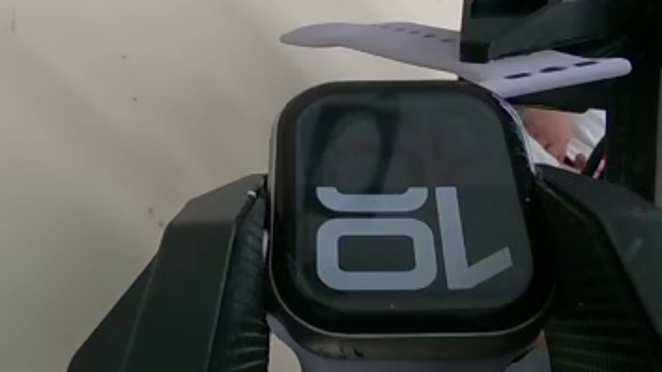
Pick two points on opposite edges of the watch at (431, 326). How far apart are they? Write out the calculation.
True size: about 3.1 cm
Edge pixels: (275, 329), (541, 324)
Size in the image = sqrt((541 - 275)^2 + (329 - 324)^2) = 266 px
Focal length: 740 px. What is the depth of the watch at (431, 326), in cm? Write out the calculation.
Distance from the camera = focal length * true size / size in the image = 740 * 3.1 / 266 = 8.6 cm
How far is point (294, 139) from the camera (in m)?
0.099
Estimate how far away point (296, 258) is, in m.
0.087
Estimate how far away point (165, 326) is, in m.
0.065
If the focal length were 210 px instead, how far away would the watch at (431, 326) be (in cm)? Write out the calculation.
Distance from the camera = focal length * true size / size in the image = 210 * 3.1 / 266 = 2.4 cm
